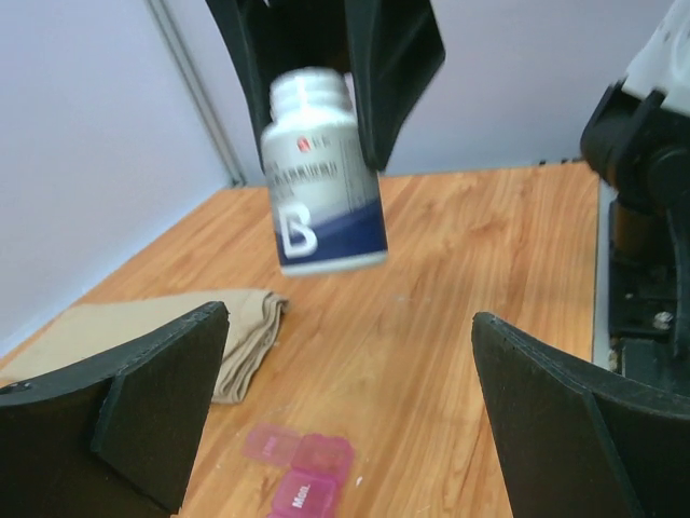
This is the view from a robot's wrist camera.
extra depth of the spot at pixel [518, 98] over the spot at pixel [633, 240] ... 11 inches
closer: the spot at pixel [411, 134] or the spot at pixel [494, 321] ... The spot at pixel [494, 321]
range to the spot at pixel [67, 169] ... 26 inches
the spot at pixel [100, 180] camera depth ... 28 inches
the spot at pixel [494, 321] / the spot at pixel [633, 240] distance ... 12 inches
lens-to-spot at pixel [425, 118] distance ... 28 inches
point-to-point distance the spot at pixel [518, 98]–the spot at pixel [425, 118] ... 6 inches
